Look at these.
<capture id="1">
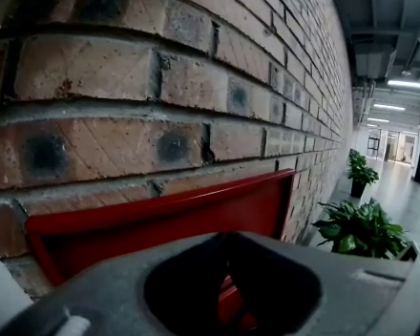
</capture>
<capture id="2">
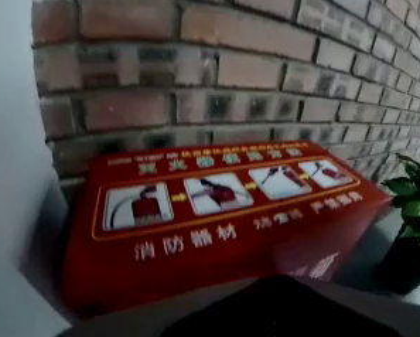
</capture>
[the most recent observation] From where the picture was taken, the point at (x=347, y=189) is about 23.9 cm away.
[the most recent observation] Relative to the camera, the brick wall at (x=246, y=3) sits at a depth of 26.4 cm.
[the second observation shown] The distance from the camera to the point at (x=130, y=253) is 16.6 cm.
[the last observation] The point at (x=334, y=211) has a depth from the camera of 20.3 cm.
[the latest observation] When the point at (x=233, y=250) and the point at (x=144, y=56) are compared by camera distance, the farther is the point at (x=144, y=56).
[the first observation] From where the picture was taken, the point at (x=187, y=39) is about 11.8 cm away.
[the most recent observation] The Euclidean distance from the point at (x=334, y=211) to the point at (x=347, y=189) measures 6.1 cm.
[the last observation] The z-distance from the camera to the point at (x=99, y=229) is 18.4 cm.
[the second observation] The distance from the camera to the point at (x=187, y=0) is 24.5 cm.
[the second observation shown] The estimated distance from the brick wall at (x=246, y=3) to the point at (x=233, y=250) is 31.9 cm.
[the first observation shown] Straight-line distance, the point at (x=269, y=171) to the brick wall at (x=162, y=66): 25.1 cm.
